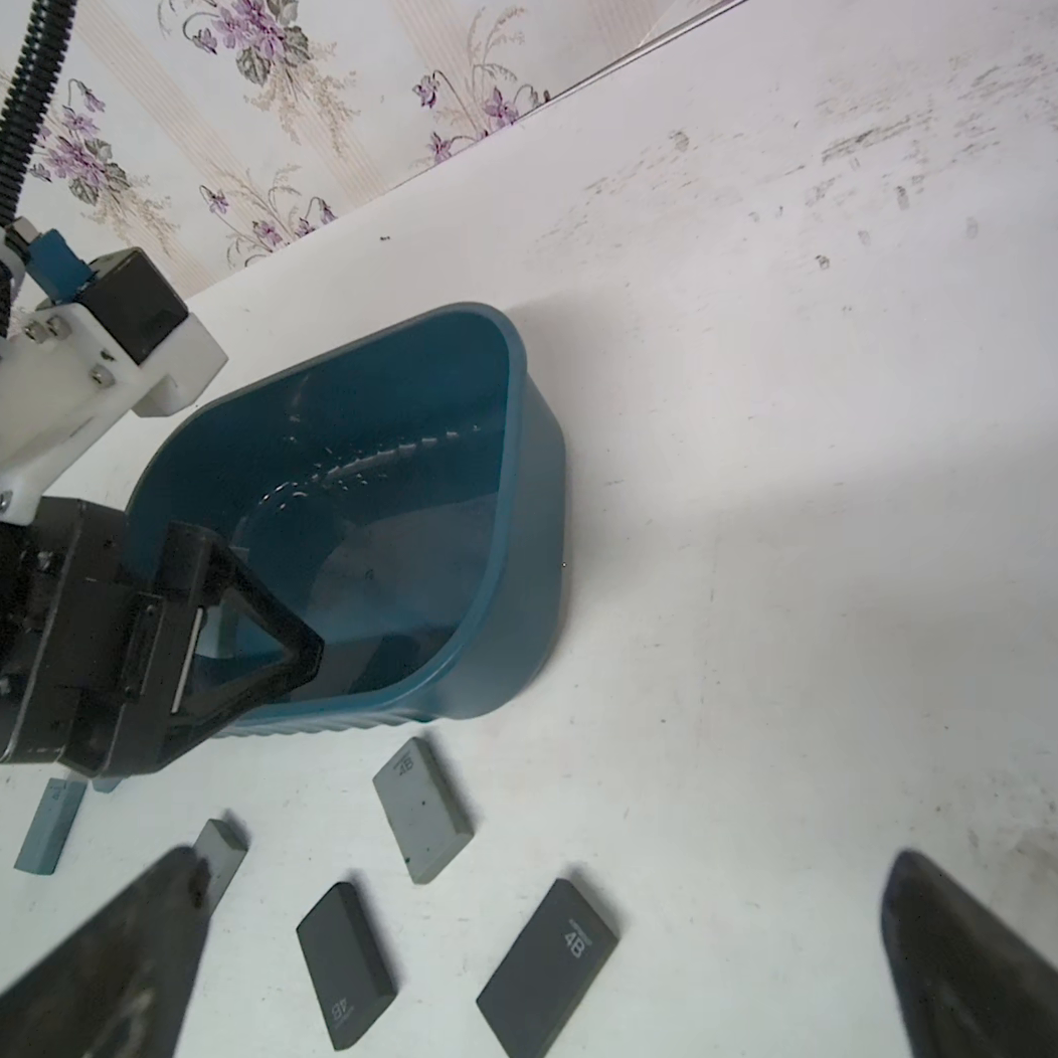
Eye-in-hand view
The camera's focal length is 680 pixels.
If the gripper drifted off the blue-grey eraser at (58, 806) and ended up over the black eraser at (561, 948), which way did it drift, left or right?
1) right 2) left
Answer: 1) right
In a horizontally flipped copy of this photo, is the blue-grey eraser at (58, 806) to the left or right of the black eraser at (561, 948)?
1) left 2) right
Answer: 2) right
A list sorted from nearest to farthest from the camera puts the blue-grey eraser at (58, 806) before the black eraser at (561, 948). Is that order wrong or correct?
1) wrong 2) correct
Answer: 1) wrong
